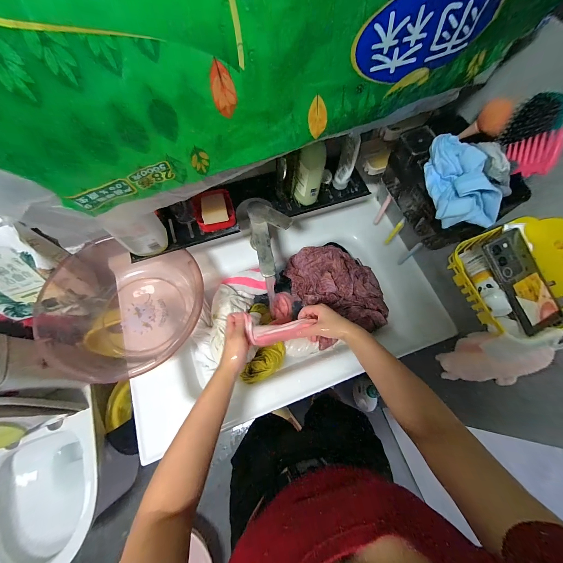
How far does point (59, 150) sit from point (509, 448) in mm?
1957

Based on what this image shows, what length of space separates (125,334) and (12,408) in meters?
0.48

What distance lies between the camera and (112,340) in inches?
32.39

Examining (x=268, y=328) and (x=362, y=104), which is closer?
(x=362, y=104)

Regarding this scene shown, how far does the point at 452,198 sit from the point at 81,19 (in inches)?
17.76

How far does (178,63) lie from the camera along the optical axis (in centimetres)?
21.8

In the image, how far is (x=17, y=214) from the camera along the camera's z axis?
30.0cm

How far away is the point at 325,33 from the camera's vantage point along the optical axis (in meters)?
0.25

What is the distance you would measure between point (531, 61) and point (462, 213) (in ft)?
0.80

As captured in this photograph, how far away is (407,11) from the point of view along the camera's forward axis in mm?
253

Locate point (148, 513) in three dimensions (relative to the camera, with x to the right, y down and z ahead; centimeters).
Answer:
(-16.4, 28.7, 30.9)

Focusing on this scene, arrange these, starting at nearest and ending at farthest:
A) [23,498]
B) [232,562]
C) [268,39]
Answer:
[268,39] < [232,562] < [23,498]

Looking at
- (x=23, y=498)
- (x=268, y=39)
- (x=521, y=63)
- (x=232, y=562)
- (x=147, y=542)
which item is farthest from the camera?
(x=23, y=498)

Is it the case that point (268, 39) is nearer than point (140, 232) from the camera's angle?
Yes

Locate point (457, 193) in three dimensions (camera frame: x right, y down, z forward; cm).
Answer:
(26.1, -13.1, 37.2)

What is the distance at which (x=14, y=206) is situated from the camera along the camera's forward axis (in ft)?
0.96

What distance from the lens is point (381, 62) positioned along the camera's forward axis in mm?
287

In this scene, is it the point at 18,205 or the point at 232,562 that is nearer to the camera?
the point at 232,562

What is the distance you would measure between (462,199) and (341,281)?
1.145 ft

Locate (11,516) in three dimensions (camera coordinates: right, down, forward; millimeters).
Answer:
(-910, 789, 842)

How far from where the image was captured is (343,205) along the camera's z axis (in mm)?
786

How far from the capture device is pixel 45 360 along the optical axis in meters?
0.77

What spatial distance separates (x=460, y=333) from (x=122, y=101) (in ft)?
2.57
